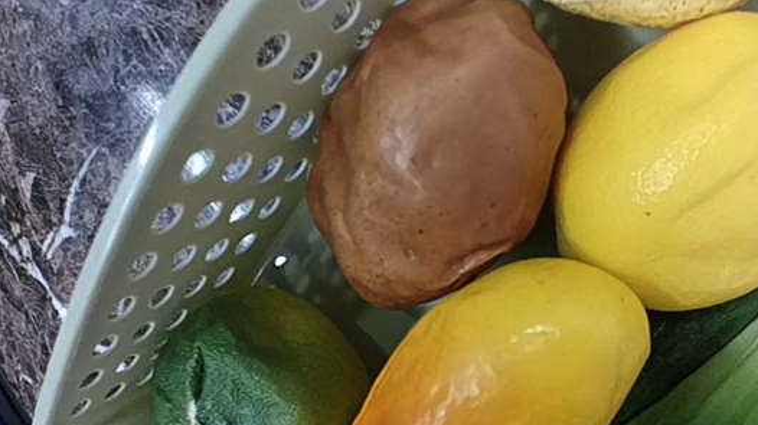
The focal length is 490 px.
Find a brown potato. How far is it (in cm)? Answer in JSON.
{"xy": [444, 127], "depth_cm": 9.8}
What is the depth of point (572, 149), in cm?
10.9
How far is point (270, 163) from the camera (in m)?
0.13
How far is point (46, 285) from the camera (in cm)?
19.6
